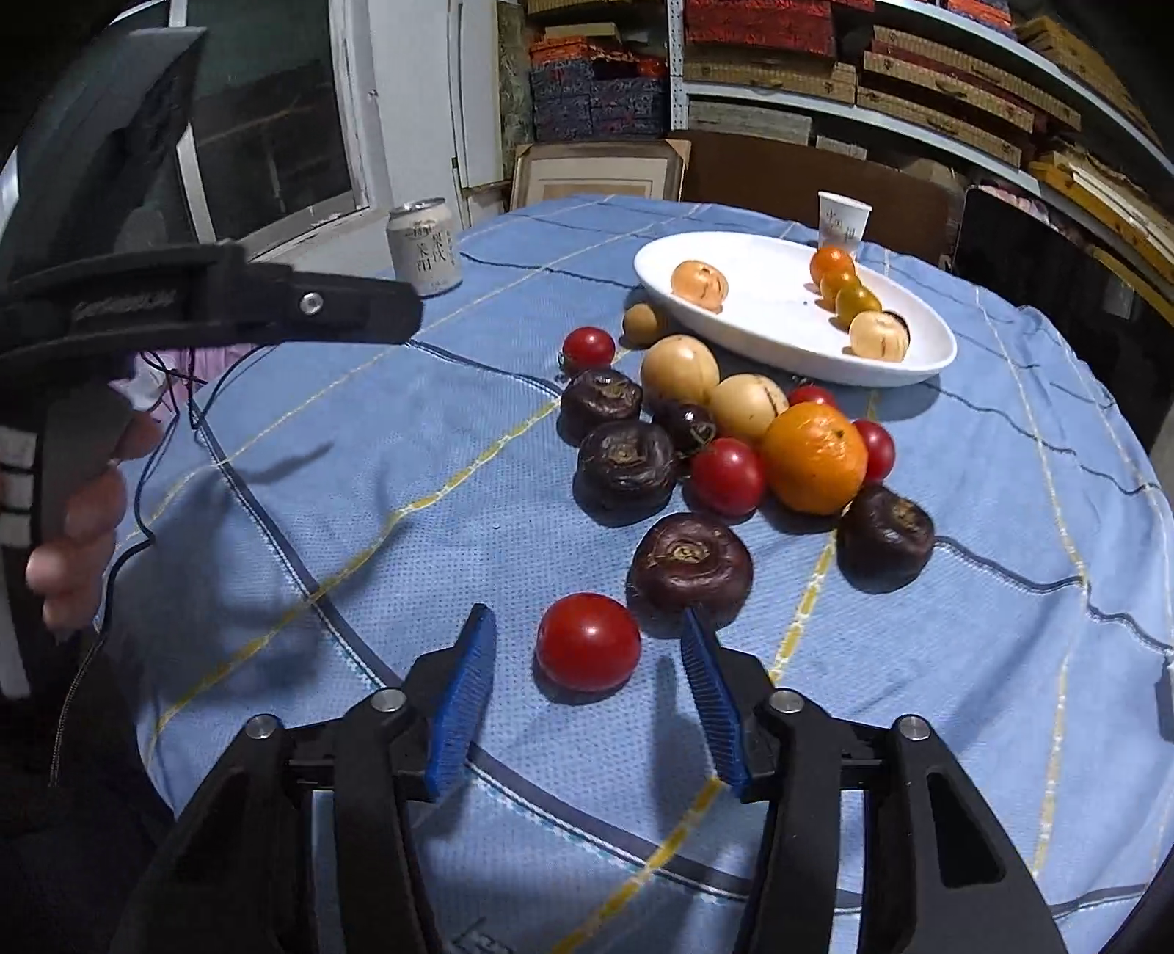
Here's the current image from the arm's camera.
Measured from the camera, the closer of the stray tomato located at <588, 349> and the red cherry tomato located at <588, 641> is the red cherry tomato.
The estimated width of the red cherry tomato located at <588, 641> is 3 cm.
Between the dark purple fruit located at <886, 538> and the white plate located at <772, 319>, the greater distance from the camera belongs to the white plate.
